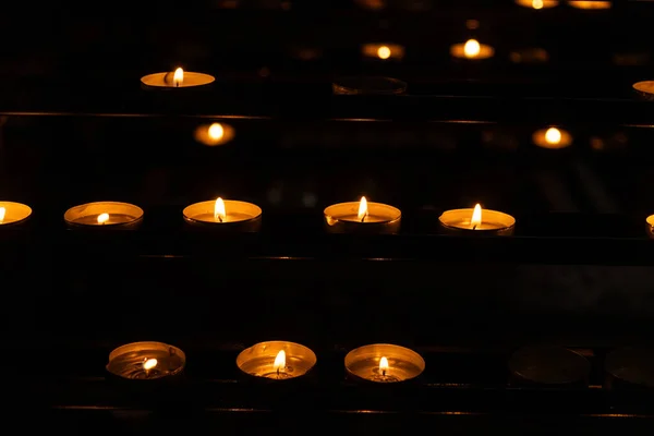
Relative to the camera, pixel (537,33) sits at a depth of 70.7cm.
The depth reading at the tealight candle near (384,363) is 67.4cm.
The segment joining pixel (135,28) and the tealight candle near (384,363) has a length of 21.0cm.
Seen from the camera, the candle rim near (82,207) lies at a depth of 68.6cm.
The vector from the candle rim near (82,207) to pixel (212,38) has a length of 10.8cm.
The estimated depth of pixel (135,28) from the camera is 70.1cm.
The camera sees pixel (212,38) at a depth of 70.4cm.
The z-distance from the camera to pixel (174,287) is 74.8cm.
